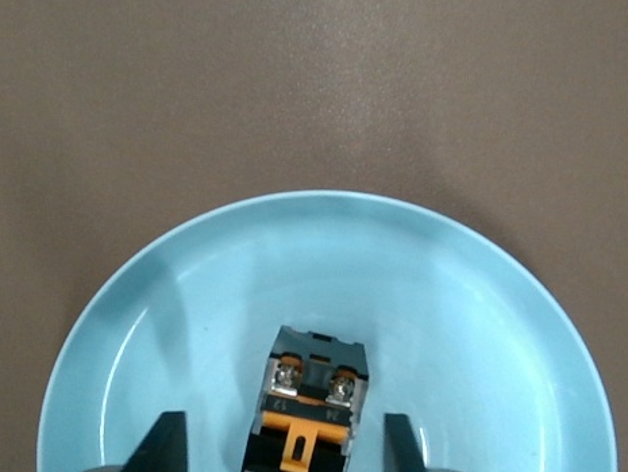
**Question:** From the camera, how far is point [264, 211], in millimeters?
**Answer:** Maybe 167 millimeters.

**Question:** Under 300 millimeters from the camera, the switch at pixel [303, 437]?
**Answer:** Yes.

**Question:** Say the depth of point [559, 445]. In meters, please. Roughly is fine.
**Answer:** Its depth is about 0.17 meters.

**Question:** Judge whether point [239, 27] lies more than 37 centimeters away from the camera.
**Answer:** No.

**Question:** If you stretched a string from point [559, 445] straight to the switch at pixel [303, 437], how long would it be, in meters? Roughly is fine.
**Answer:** 0.09 meters or so.

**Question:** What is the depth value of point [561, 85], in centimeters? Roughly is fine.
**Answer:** It's 17 centimeters away.

